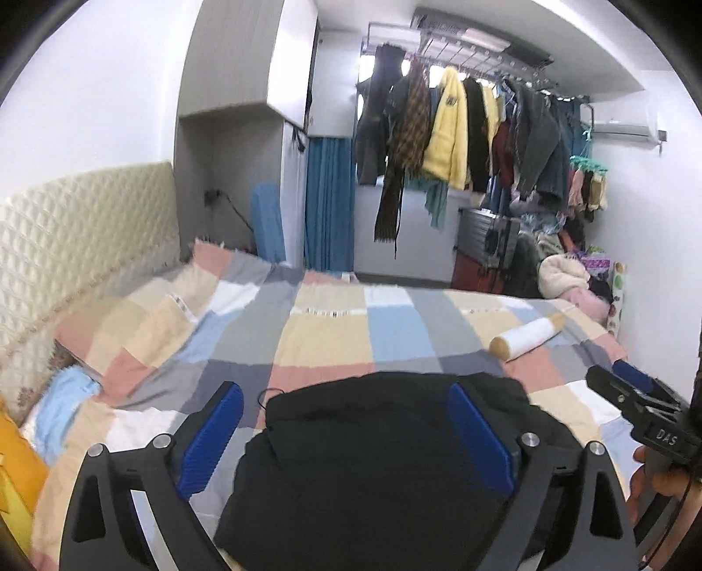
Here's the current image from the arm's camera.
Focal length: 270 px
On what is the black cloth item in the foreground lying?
On the bed.

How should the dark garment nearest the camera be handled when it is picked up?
Grasp the fabric gently and lift slowly.

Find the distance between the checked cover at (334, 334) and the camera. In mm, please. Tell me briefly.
The camera is 728 mm from the checked cover at (334, 334).

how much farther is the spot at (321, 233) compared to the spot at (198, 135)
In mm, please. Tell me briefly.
It's 1145 mm deeper.

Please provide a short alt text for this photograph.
A bedroom with a patchwork-patterned bed in front of a rack of hanging clothes, seen between dark gripper jaws with blue pads.

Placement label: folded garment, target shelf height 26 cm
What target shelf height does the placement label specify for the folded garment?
The label specifies a target shelf height of 26 cm.

